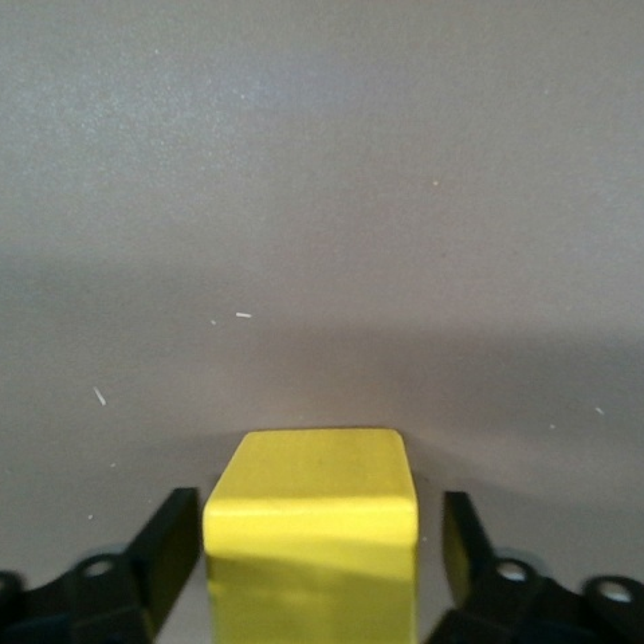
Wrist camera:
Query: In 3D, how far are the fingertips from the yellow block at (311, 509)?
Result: 4.9 centimeters
